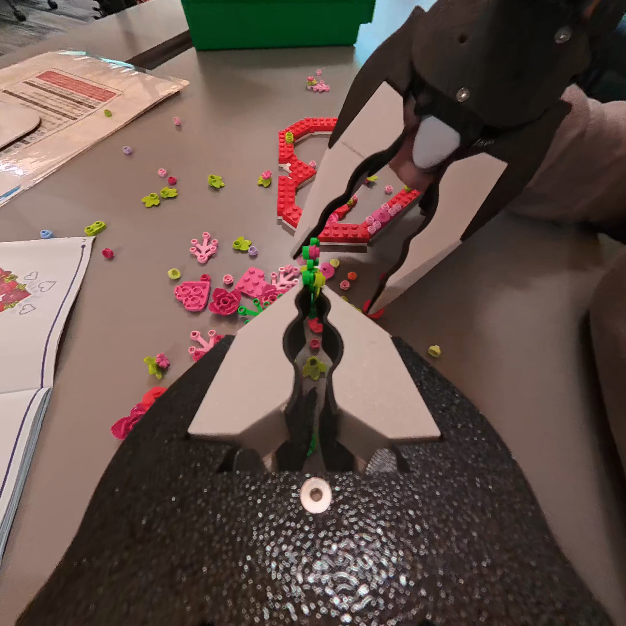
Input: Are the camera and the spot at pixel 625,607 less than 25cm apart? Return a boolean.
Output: True
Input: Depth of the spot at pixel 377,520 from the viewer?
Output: 4.7cm.
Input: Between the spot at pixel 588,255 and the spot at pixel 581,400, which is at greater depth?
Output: The spot at pixel 588,255.
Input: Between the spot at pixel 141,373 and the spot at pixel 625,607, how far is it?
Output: 28.1cm.
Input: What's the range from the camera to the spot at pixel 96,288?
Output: 19.4cm.
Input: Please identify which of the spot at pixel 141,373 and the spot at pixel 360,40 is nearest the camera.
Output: The spot at pixel 141,373.
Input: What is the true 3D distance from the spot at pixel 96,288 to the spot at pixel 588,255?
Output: 41.4cm.
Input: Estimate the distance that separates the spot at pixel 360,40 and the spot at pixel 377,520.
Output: 66.6cm.
